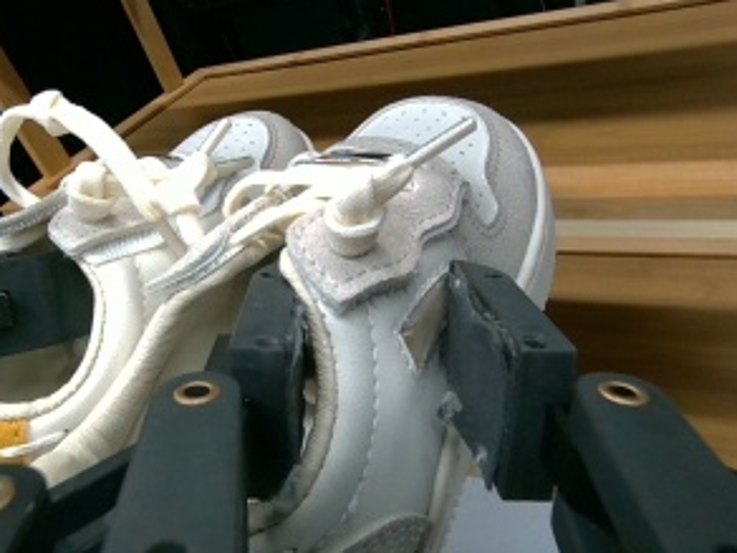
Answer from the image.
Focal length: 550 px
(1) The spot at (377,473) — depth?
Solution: 8.7 cm
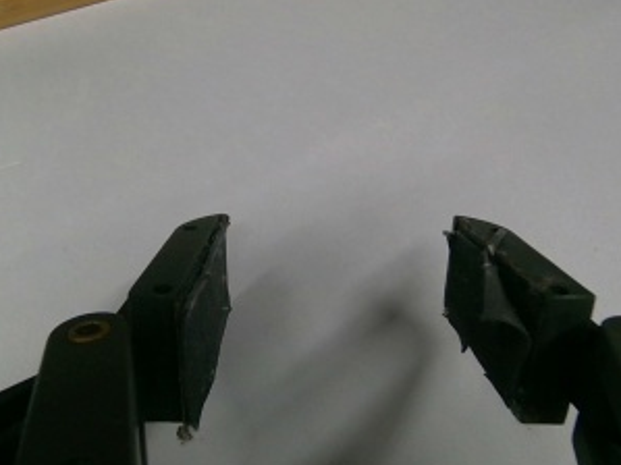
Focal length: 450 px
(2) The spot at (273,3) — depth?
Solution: 17.7 cm
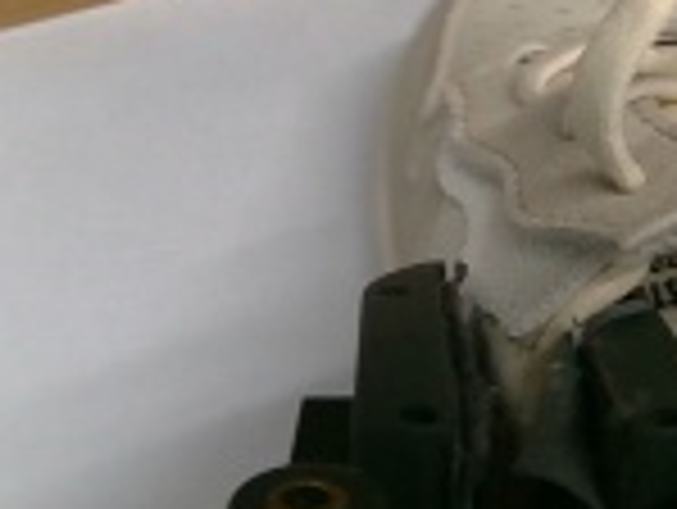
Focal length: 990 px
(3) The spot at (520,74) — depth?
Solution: 12.9 cm
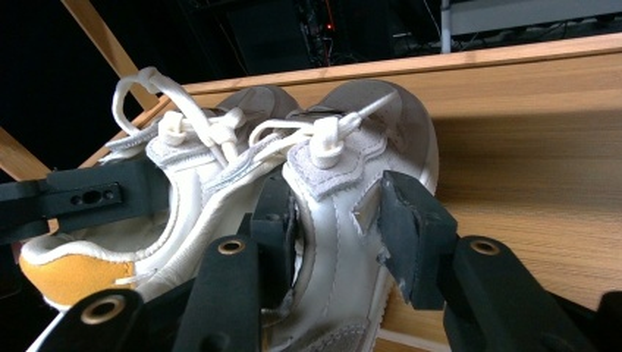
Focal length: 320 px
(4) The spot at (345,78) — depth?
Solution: 28.3 cm
